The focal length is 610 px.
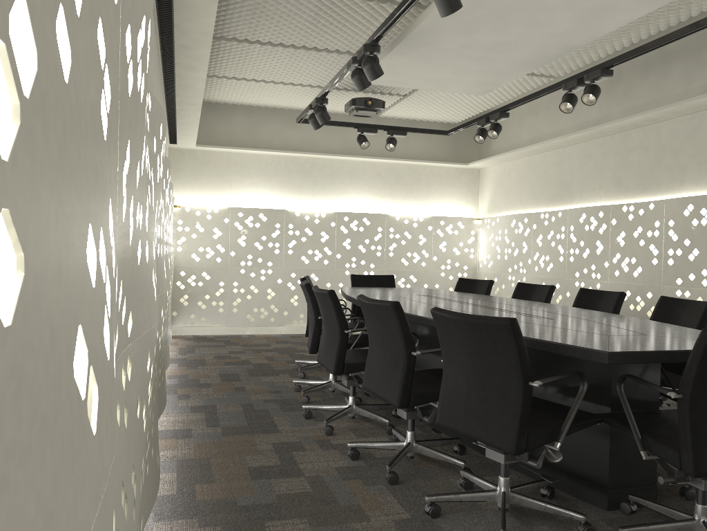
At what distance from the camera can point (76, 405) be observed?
0.39 m

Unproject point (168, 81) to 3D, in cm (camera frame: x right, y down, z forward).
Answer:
(-119, -118, 394)

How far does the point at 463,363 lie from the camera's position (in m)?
2.18

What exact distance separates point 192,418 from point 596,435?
6.99 ft

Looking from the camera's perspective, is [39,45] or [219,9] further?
[219,9]

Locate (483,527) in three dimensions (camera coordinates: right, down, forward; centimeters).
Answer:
(45, 92, 214)

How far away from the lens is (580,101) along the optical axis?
225 inches

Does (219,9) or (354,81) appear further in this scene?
(219,9)

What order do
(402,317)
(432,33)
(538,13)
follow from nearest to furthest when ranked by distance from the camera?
(402,317) < (538,13) < (432,33)

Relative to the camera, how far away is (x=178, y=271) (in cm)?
651

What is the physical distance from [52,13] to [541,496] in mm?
2489

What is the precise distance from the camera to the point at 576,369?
244 centimetres

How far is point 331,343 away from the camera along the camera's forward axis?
3.27 metres

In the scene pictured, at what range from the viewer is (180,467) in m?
2.66

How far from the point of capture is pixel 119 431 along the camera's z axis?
1008 mm

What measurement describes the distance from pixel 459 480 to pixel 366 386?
60 cm

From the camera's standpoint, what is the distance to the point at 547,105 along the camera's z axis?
6.21m

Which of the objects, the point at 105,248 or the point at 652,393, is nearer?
the point at 105,248

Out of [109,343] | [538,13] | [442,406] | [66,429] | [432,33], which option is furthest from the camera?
[432,33]

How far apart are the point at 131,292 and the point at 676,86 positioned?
4.67m

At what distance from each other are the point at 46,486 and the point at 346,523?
200 centimetres

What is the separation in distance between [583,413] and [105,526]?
204cm

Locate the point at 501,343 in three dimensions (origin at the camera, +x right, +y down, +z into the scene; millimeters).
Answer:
(484, 254, 2001)
